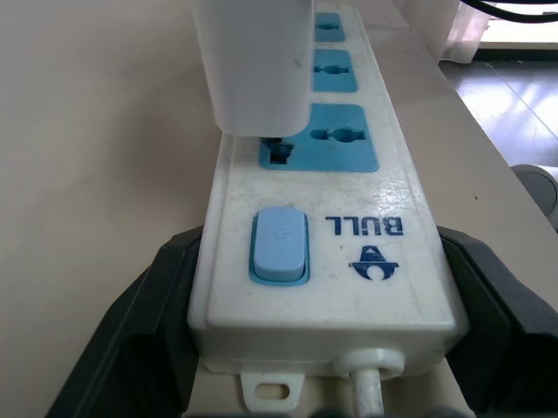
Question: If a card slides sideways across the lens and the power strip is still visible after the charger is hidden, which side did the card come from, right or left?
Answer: Left

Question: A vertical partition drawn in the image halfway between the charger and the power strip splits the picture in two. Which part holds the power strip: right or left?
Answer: Right

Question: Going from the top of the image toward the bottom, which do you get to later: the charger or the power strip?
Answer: The power strip

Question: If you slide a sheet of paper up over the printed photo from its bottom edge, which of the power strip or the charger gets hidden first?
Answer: The power strip

